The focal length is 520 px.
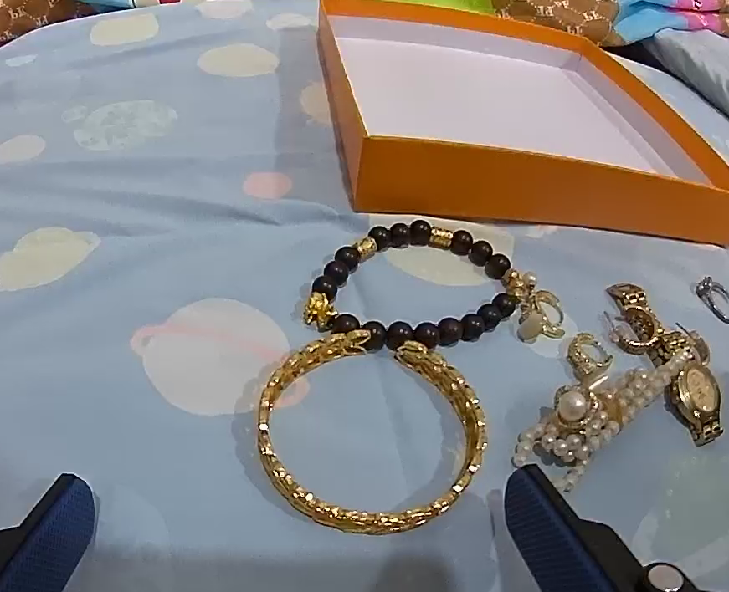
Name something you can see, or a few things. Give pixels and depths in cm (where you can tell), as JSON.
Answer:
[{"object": "gold bangle", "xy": [369, 437]}, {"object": "black bead bracelet", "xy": [411, 290]}, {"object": "gold watch", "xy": [693, 395], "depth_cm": 14.7}, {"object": "pearl strand", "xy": [587, 421]}]

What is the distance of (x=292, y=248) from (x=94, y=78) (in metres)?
0.192

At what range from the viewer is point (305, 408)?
5.35 inches

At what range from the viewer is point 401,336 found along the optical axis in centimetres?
15.1

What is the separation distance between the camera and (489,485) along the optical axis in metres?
0.127

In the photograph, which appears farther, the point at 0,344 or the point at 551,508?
the point at 0,344

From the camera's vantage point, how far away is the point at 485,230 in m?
0.195

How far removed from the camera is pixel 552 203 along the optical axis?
19.6 centimetres

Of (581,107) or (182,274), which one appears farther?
(581,107)

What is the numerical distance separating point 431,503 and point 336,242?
9.7cm

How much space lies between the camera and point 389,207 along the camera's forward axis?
0.189 metres

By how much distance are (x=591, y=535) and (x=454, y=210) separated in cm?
13.5

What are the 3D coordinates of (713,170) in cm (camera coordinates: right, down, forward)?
(19.8, -7.1, 23.5)

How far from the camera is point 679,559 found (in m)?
0.115

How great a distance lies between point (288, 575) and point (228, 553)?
0.015 metres

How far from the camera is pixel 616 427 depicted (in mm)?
131

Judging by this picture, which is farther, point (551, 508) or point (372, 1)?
point (372, 1)

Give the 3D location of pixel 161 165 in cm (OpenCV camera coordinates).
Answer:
(-8.5, -5.7, 20.2)
